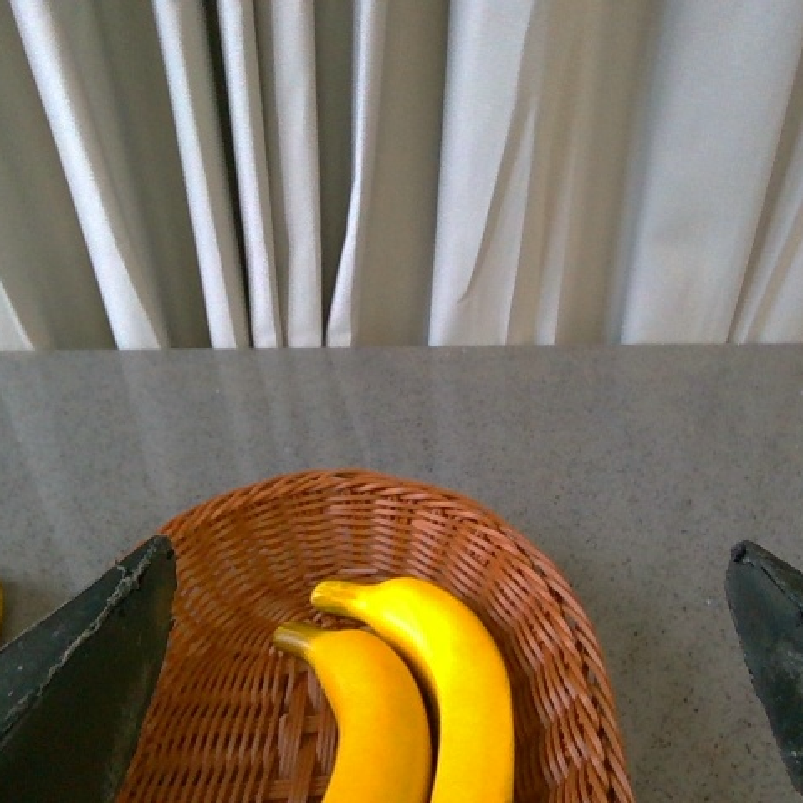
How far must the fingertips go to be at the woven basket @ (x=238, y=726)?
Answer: ~10.1 in
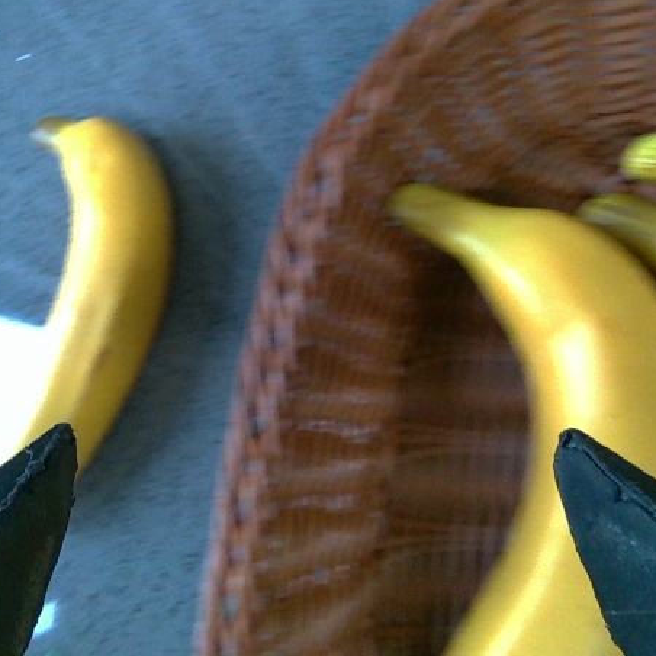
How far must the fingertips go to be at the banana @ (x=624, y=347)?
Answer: ~4.0 in
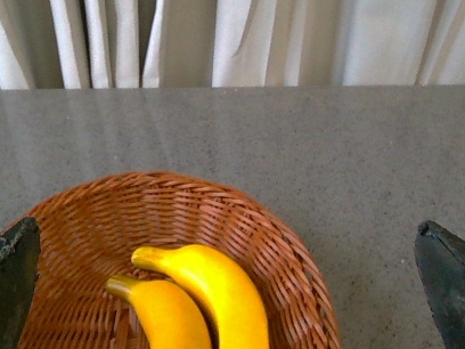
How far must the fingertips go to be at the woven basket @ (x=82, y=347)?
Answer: ~10.1 in
